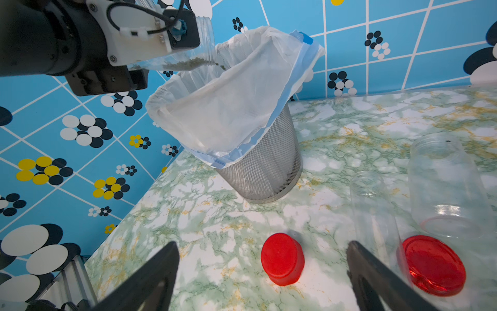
Prompt: If the photo were rotated a quarter turn clockwise, would the wider jar at [446, 182] end up nearer the top or bottom?
[A] top
[B] bottom
Response: [B] bottom

Prompt: If this photo were printed across a two-page spread, which page would the wider jar at [446, 182] be on, right or left?
[A] left
[B] right
Response: [B] right

Prompt: Sweeping right in the camera image, does the gripper travel away from or toward the slimmer jar at [373, 215]?
[A] toward
[B] away from
Response: [A] toward

